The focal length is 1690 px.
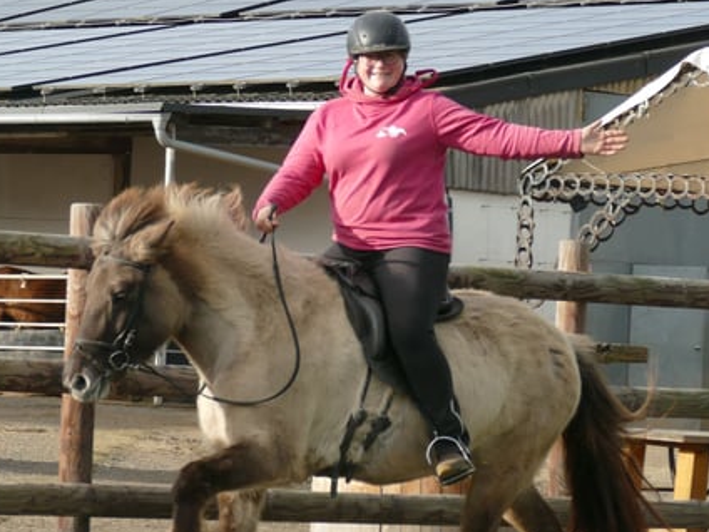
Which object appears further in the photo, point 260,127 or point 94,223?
point 260,127

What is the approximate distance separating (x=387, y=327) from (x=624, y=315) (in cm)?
1691

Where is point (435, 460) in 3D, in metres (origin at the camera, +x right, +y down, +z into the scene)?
(0.32, 0.78, 6.73)

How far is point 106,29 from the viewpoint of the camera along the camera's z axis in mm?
29453

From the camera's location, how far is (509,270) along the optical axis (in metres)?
8.43

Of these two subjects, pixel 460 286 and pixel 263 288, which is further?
pixel 460 286

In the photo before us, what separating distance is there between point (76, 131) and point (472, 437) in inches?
656

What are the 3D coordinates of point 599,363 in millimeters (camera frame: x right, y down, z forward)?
(1134, 453, 7811)

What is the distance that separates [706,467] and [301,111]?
27.8 ft

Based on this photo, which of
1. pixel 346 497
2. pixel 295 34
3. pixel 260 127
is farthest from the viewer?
pixel 295 34

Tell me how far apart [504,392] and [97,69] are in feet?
57.6

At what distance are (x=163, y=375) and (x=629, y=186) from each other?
7.86 meters

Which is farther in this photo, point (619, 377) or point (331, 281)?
point (619, 377)

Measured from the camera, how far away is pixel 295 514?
25.6 ft

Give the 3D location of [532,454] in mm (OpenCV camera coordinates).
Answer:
(764, 807, 7231)

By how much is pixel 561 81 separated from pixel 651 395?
1400 centimetres

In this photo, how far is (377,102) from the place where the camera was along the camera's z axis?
6.82 m

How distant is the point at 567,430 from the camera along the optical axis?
7601mm

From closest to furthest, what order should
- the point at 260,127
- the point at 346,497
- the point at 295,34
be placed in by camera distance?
the point at 346,497 < the point at 260,127 < the point at 295,34

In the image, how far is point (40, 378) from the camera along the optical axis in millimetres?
7235

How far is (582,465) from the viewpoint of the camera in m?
7.61

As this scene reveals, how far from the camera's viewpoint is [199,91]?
22295 millimetres

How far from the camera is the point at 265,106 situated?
20.2m
